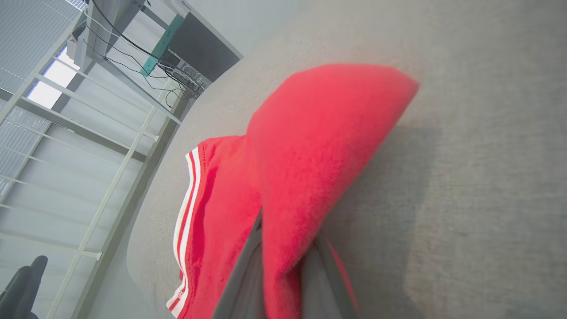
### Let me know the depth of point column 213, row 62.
120.2 centimeters.

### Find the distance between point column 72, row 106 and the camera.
143.7 centimeters.

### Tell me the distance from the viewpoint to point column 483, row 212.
8.7 centimeters.

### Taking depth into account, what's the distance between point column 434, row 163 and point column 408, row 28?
11.6 centimeters.

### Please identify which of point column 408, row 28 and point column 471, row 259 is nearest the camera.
Point column 471, row 259.

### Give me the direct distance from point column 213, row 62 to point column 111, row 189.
119.1 centimeters.

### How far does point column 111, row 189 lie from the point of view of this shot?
155.0 centimeters.

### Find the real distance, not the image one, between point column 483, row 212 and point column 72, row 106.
206.1 centimeters.

